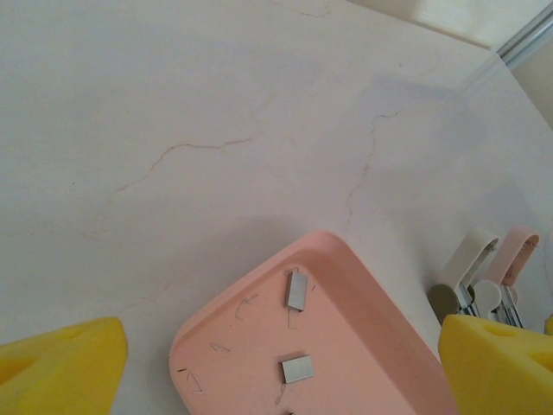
depth at the pink tray near <380, 321> (inches) = 8.8
depth at the point at <124, 150> (inches) = 9.2
depth at the point at <405, 221> (inches) = 12.8
depth at the point at <195, 89> (inches) = 11.5
